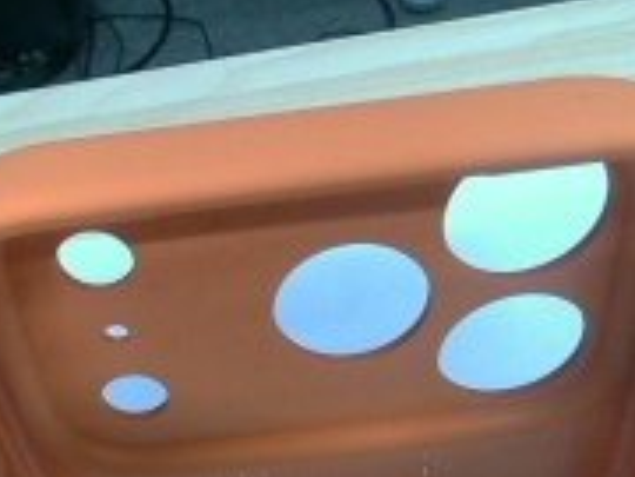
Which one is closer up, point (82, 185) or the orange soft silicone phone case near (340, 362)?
point (82, 185)

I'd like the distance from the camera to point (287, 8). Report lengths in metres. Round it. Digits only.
1.34

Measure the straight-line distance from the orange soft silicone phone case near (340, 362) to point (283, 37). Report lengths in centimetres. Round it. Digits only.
127

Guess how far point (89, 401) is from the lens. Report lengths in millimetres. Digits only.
86

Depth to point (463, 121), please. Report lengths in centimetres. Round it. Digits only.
7

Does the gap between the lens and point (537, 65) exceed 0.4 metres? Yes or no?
No.

